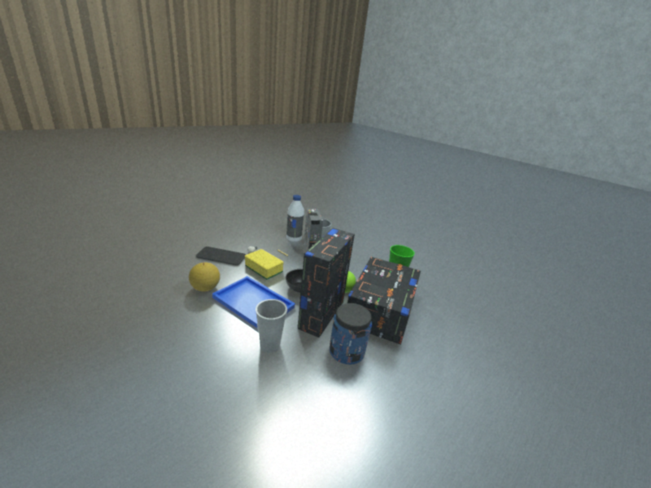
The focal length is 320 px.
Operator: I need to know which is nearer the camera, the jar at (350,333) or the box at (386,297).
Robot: jar
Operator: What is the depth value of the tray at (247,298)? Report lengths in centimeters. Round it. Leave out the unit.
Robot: 90
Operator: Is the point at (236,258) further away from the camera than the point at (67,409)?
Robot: Yes.
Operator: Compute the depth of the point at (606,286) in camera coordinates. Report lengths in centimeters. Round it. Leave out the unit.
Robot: 119
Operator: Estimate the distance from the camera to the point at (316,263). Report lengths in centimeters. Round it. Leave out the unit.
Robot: 71
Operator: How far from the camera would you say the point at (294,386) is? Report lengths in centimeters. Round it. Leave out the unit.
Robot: 67
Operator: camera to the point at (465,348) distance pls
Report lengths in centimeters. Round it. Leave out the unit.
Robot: 82
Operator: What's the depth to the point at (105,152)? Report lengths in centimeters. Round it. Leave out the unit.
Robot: 200
